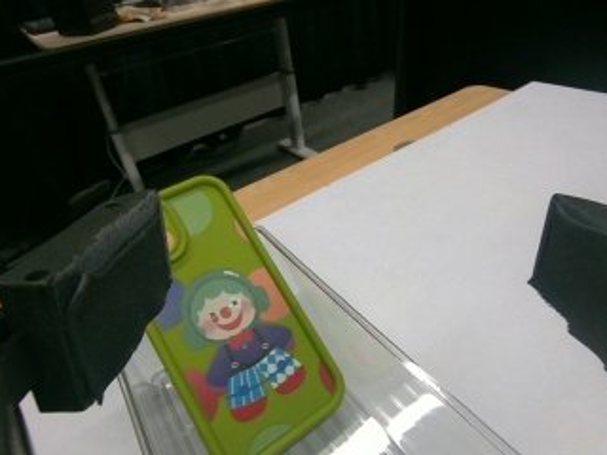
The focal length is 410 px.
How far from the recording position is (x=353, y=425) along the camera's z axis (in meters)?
0.217

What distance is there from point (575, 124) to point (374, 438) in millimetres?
450

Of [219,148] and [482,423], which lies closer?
[482,423]

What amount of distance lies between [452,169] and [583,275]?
0.365m

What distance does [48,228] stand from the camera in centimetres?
156.8

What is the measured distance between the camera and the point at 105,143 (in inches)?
61.02

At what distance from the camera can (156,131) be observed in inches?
64.40

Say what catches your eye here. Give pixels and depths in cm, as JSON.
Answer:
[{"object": "green phone case", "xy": [238, 328], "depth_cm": 21.8}]

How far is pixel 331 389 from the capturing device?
0.216 metres

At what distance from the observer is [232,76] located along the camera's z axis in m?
1.795

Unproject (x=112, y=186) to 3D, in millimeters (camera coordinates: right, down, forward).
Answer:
(-822, -177, 1817)

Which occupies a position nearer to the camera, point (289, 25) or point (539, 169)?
point (539, 169)

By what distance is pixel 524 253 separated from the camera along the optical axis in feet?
1.003

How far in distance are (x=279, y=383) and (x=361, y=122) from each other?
2.108 meters

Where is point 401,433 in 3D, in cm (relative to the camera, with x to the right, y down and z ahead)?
(5.1, 10.7, 21.0)

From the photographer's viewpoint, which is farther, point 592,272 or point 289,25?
point 289,25

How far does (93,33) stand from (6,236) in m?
0.931

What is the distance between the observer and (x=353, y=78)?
253.9 centimetres
